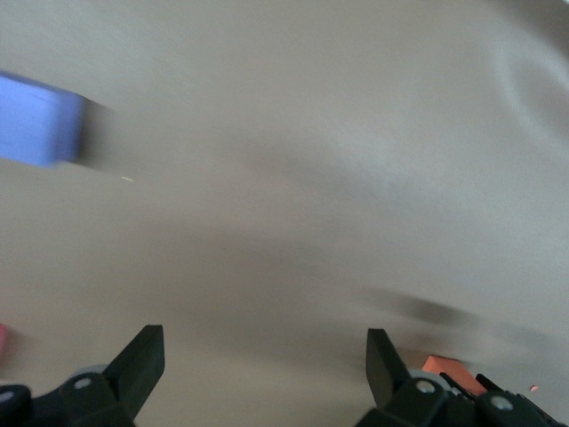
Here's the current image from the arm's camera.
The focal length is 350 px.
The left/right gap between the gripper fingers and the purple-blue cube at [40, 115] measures 176 millimetres to the left.
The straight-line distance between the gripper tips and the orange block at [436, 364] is 431 millimetres.
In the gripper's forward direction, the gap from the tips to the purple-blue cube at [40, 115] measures 104 millimetres.
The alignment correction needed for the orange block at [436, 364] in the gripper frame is 226 millimetres to the right and 180 millimetres down.
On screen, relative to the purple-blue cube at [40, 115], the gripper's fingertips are lower.
